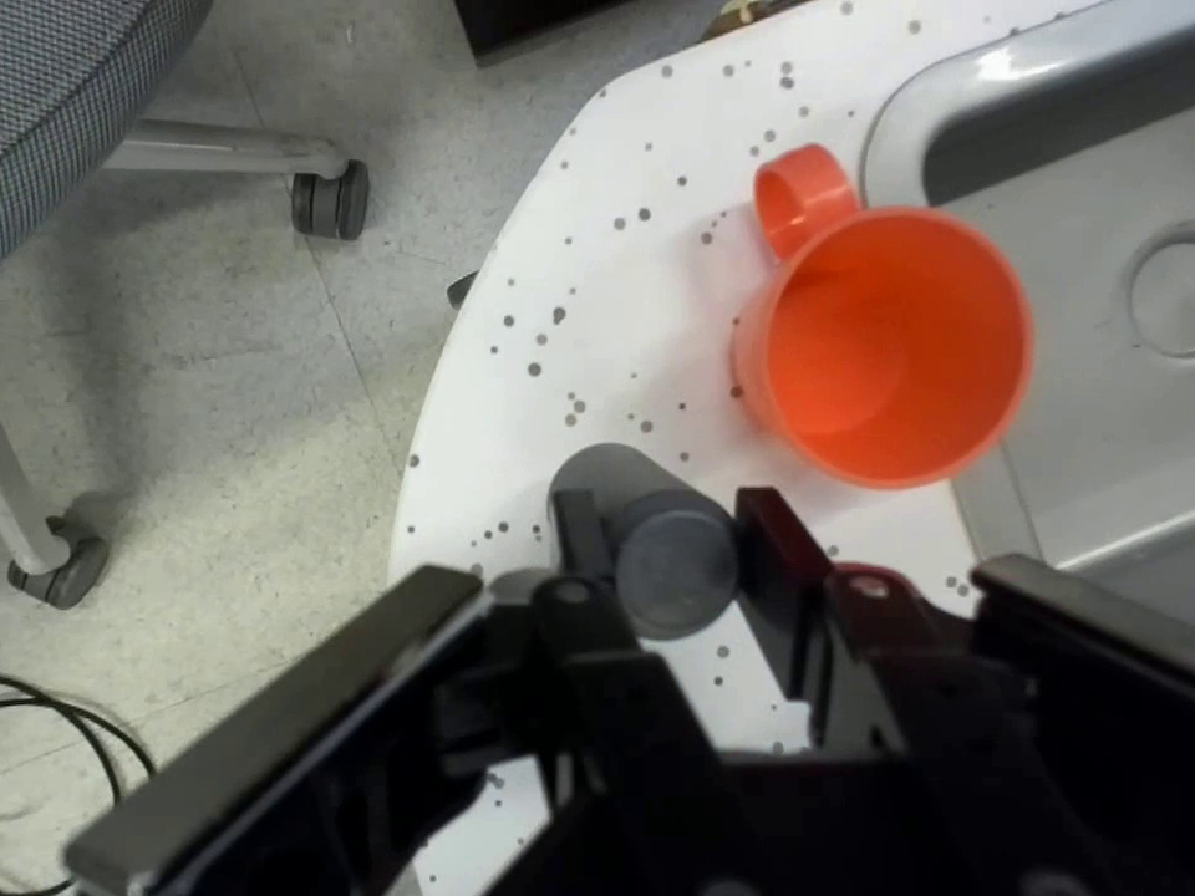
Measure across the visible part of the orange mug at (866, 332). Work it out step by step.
True size ≈ 5.6 cm
Endpoints: (768, 279), (1013, 412)
Size in the image = √((1013 − 768)² + (412 − 279)²) = 279 px
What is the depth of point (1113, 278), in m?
0.293
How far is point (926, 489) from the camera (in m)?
0.227
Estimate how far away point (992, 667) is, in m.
0.116
